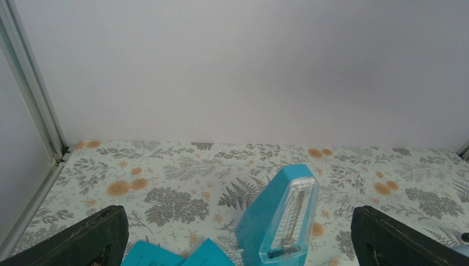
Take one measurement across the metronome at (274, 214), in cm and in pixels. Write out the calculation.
Real span ≈ 10.5 cm
Edges: (247, 209), (313, 222)
Apparent span = √((313 - 247)² + (222 - 209)²) = 67 px
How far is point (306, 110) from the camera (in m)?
0.61
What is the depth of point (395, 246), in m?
0.07
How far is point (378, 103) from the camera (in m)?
0.63
